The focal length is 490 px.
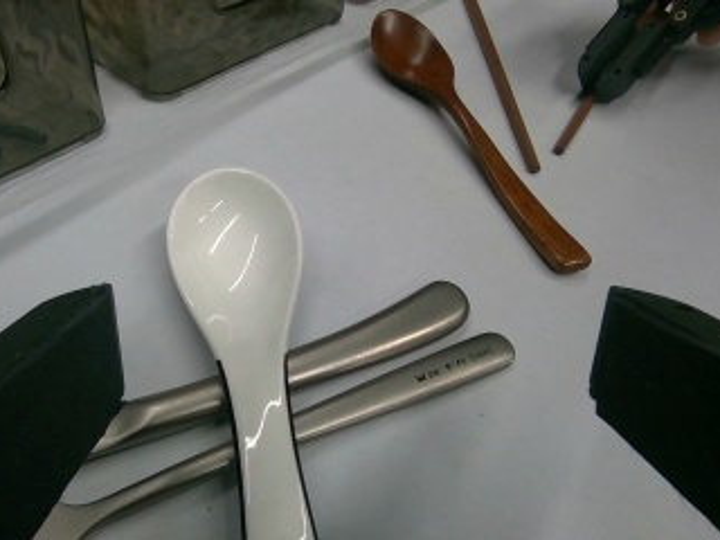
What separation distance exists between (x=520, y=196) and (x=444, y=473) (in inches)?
4.81

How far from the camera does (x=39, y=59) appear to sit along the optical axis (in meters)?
0.154

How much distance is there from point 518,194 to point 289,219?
0.103m

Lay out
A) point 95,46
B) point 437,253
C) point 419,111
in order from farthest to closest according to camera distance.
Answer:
point 419,111 > point 95,46 > point 437,253

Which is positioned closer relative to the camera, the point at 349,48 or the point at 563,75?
the point at 349,48

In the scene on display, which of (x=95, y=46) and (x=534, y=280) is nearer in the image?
(x=534, y=280)

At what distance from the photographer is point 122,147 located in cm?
19.2

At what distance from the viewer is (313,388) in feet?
0.468

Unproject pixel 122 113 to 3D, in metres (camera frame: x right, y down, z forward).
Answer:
(-0.104, -0.069, 0.205)

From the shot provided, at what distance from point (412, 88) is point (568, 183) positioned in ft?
0.290

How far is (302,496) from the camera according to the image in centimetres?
10.9

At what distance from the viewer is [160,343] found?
0.141m

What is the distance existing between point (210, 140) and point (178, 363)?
10.7 cm

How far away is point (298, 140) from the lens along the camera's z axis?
21.6 cm

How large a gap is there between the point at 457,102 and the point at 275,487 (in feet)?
0.650

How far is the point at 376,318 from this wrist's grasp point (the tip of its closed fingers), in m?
0.046

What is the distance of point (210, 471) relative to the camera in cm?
11.9

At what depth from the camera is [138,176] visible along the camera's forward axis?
0.183 meters

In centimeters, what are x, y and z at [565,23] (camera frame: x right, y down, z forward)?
(14.7, -17.7, 36.5)

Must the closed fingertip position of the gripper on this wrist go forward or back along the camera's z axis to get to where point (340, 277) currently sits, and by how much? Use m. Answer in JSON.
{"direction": "forward", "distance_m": 0.057}

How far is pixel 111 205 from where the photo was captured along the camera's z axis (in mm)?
171

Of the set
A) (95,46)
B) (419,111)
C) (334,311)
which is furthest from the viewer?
(419,111)

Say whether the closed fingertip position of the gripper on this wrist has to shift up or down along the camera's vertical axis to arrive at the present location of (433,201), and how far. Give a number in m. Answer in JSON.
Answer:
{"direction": "up", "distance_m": 0.036}

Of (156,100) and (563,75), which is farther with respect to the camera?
(563,75)

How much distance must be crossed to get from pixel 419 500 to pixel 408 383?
0.031 metres

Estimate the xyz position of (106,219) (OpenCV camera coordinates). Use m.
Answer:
(-0.090, -0.018, 0.166)

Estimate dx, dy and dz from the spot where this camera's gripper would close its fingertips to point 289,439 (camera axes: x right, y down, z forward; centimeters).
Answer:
(-1.6, 3.3, 0.2)
